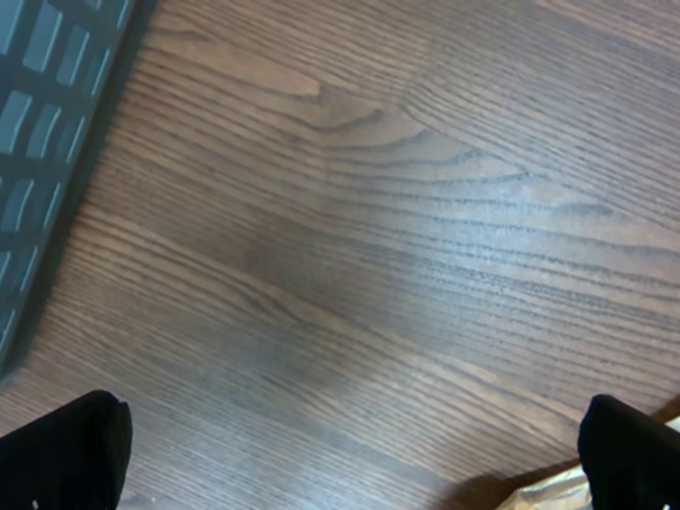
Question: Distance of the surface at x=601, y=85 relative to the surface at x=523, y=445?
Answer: about 22.1 centimetres

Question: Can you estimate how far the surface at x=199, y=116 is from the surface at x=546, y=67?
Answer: about 20.7 centimetres

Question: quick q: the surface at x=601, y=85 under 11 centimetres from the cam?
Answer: no

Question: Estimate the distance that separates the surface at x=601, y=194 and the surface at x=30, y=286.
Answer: about 32.8 centimetres

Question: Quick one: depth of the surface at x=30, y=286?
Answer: about 25.0 centimetres

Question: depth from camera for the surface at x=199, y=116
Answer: about 27.8 centimetres

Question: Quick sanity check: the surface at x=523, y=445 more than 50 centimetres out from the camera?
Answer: no

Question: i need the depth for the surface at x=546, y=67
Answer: about 26.6 centimetres

